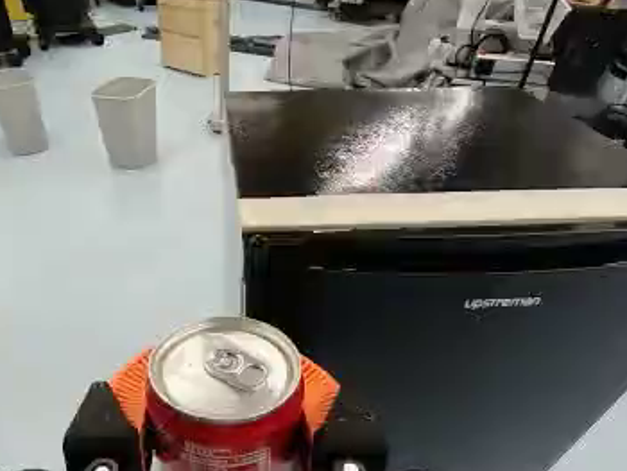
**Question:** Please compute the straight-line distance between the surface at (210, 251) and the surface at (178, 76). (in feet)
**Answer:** 8.7

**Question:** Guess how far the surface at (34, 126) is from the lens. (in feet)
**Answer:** 7.1

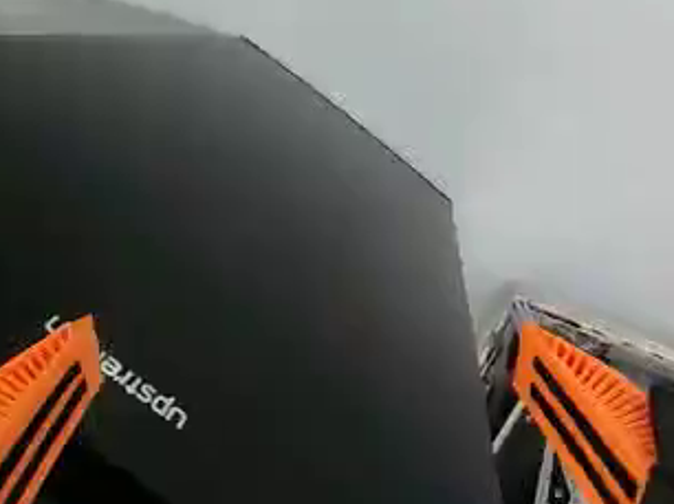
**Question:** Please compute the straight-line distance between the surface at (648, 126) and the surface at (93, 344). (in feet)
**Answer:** 2.9

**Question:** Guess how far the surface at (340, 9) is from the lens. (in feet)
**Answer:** 2.7

